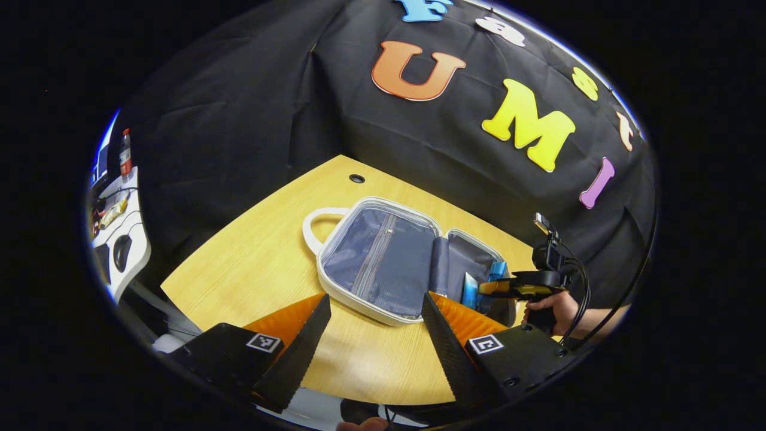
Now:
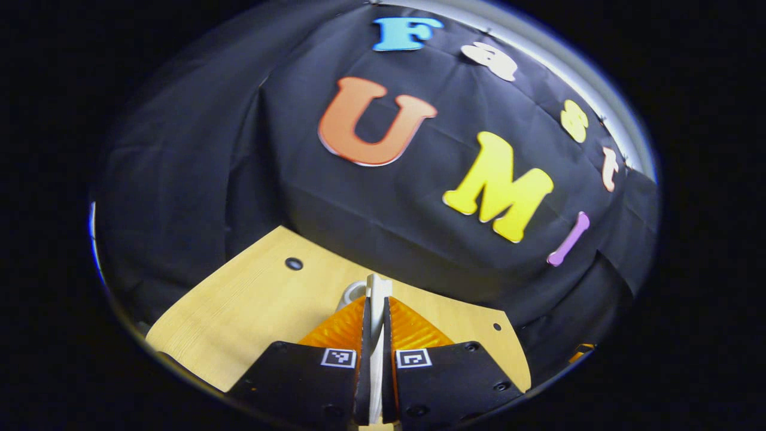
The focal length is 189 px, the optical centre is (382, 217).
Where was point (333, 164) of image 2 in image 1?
[387, 100]
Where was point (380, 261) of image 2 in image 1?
[430, 180]
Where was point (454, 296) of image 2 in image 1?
[496, 224]
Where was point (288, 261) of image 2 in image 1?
[351, 177]
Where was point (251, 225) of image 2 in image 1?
[313, 159]
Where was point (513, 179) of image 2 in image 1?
[539, 117]
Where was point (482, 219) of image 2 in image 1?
[517, 145]
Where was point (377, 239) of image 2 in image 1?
[428, 161]
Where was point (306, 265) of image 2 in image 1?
[367, 180]
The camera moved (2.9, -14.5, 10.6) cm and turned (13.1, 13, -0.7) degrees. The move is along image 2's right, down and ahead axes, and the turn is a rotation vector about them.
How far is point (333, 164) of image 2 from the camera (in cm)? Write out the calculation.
Same point in image 1: (387, 100)
Lens distortion: too large to triangulate
Depth by eye ≈ 47.9 cm
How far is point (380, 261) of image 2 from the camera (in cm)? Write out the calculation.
Same point in image 1: (430, 180)
Lens distortion: too large to triangulate
Depth by eye ≈ 59.1 cm
